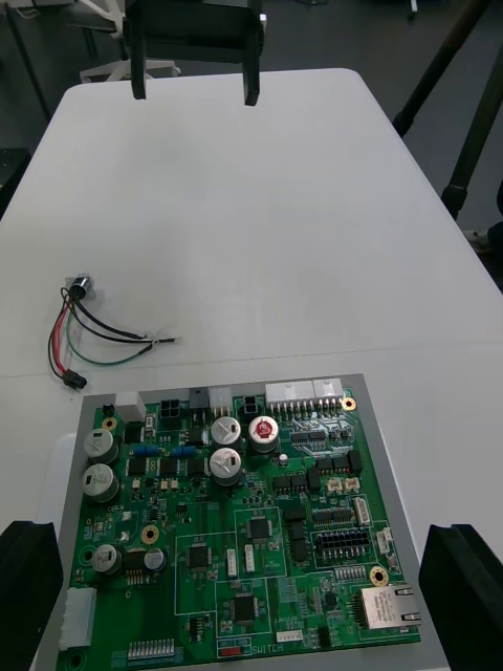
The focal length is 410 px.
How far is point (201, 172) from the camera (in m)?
0.74
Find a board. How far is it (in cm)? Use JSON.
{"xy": [308, 541], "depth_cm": 21.8}
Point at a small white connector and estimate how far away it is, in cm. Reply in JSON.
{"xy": [79, 609], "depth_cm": 19.3}
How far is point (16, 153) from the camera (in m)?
2.02
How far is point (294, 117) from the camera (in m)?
0.88
